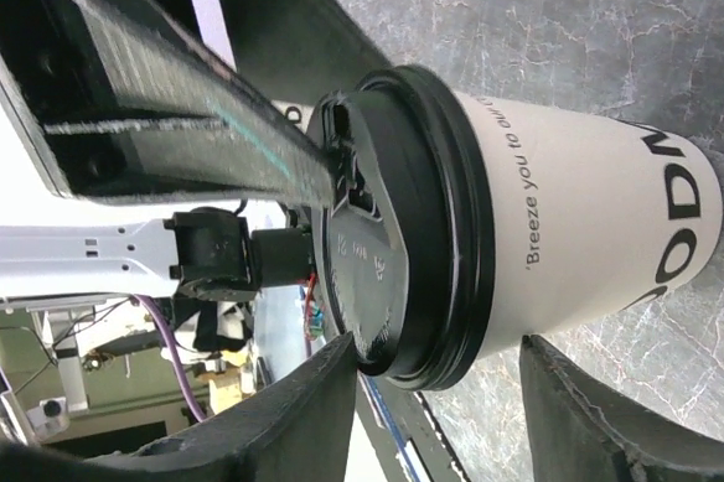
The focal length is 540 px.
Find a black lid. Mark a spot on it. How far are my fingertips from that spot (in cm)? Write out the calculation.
Where the fingertips would meet: at (438, 346), depth ≈ 15.0 cm
Black lid: at (404, 234), depth ≈ 11.8 cm
Ahead = object depth − fingertip depth = 11.8 − 15.0 = -3.2 cm
Right of the fingertips ≈ -0.7 cm
Down from the fingertips ≈ -2.8 cm
Straight-line distance = √(ahead² + right² + down²) = √((-3.2)² + (-0.7)² + (-2.8)²) = 4.3 cm
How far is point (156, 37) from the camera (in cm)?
13.1
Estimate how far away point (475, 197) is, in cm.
12.0
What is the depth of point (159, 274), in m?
0.476
